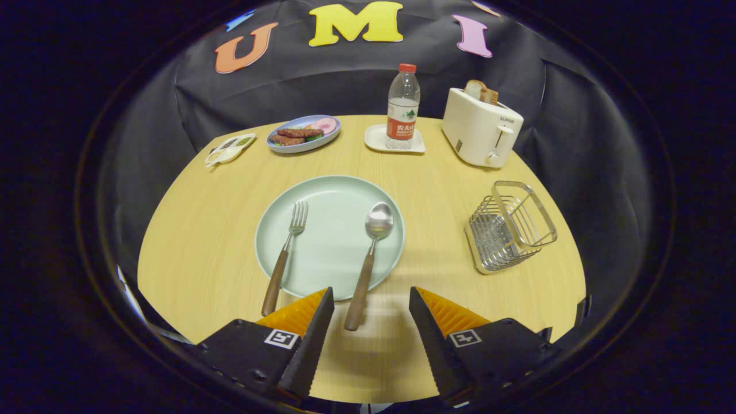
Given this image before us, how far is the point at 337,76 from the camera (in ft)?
1.609

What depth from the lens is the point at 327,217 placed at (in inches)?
10.52

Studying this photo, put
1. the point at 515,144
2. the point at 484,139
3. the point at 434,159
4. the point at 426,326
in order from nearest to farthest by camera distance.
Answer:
the point at 426,326 → the point at 484,139 → the point at 434,159 → the point at 515,144

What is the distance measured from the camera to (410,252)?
0.236 metres

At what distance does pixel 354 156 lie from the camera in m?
0.387

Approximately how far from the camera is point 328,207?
0.917 feet

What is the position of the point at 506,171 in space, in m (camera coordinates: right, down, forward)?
(0.335, -0.112, 0.365)

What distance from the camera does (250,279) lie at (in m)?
0.198

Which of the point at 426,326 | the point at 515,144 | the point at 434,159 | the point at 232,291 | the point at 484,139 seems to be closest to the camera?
the point at 426,326

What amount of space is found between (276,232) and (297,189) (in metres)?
0.087

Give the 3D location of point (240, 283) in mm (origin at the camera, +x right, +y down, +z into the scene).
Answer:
(-189, 119, 191)

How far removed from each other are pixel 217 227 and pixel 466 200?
0.460m

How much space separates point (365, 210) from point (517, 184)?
222 millimetres

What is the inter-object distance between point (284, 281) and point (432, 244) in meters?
0.203

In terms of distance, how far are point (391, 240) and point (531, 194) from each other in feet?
0.689

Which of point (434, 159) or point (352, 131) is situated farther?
point (352, 131)

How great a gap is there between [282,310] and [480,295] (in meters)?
0.227

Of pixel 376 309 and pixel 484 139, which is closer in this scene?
pixel 376 309

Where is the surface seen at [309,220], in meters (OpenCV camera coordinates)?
(-0.095, 0.017, 0.263)

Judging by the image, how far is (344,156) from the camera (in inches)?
15.30

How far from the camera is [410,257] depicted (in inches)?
9.11

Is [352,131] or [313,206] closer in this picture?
[313,206]

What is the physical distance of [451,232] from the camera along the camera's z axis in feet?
0.847
